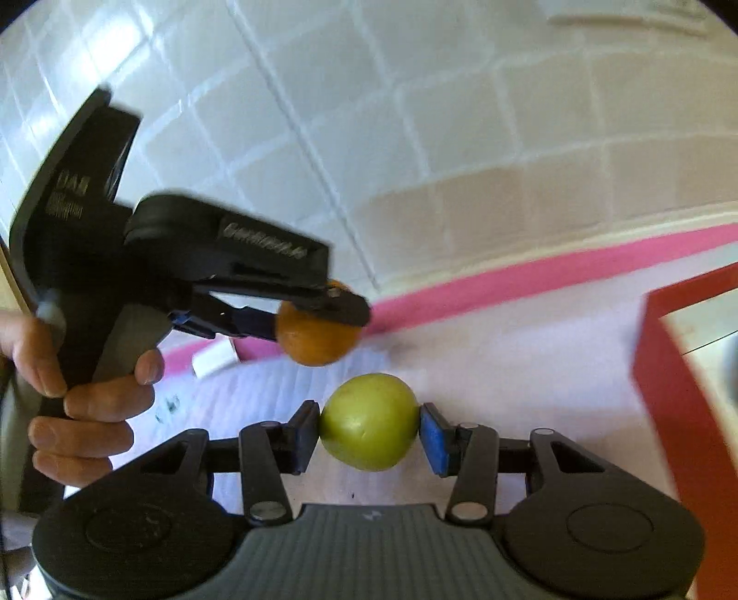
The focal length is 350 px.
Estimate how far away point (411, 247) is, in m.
0.30
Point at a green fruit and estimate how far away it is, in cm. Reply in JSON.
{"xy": [370, 419], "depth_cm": 12.1}
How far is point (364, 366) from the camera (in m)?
0.30
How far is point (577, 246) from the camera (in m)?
0.27
